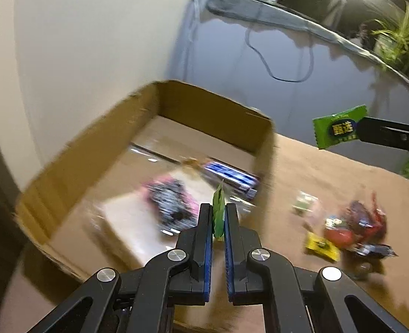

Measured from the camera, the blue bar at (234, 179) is 9.0 in away.
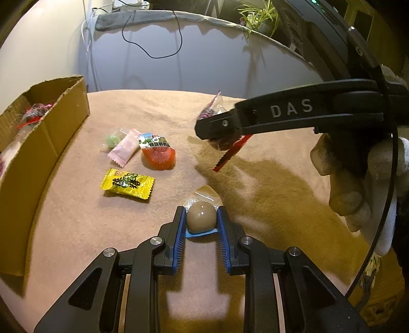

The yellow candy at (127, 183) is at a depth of 5.2 in.
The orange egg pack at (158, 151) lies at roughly 6.0 in from the camera.
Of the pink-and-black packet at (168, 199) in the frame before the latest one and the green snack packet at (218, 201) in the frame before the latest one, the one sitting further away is the pink-and-black packet.
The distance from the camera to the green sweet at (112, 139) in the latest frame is 6.2 in.
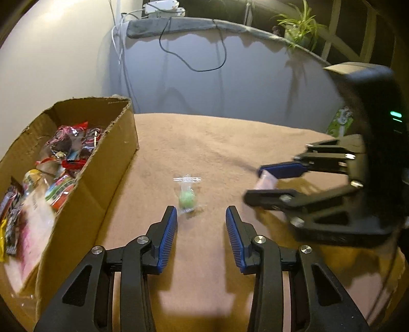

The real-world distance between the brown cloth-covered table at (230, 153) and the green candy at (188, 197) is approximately 3.4 in.
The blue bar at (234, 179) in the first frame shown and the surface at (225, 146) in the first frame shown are 3.7 in apart.
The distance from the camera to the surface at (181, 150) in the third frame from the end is 11.2 in.
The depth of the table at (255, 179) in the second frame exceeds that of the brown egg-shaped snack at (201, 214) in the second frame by 2.8 in.
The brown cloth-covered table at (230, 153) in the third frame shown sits 7.6 in from the camera.
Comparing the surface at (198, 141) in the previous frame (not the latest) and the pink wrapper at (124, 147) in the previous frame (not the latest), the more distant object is the surface at (198, 141) in the previous frame (not the latest).
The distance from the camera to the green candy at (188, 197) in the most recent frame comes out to 5.5 in.
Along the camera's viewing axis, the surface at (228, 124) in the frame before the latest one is 4.7 in out.
